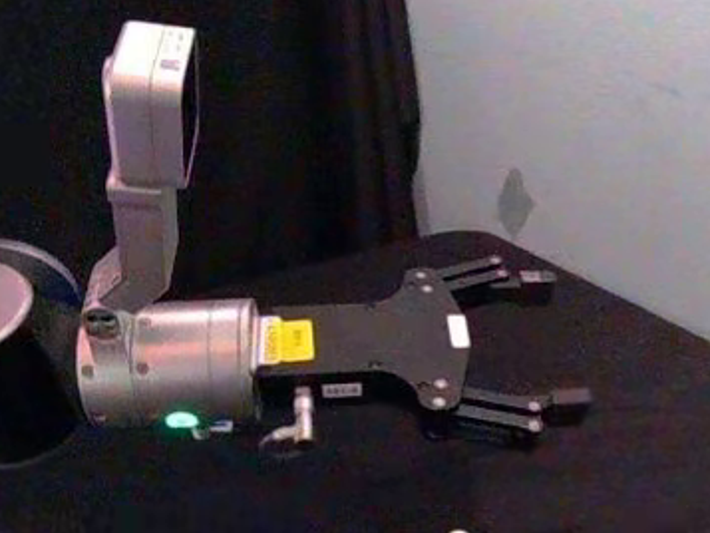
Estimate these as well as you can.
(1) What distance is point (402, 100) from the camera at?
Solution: Looks like 95.2 cm.
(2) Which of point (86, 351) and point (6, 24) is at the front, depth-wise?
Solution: Point (86, 351) is in front.
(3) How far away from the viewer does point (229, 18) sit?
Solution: The camera is 91.5 cm from point (229, 18).
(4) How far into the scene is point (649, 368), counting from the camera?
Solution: About 55.6 cm from the camera.
